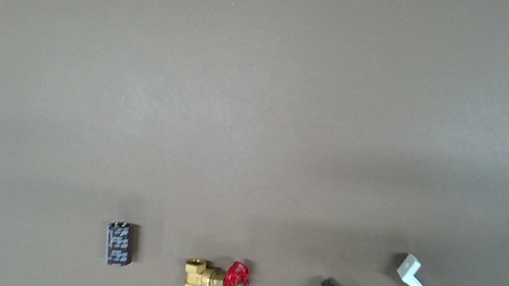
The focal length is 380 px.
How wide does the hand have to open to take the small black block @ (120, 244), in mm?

Around 29 mm across.

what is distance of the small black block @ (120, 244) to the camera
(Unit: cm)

Maybe 43.4 cm.

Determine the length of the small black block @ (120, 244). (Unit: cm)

I'd put the small black block @ (120, 244) at 5.1 cm.

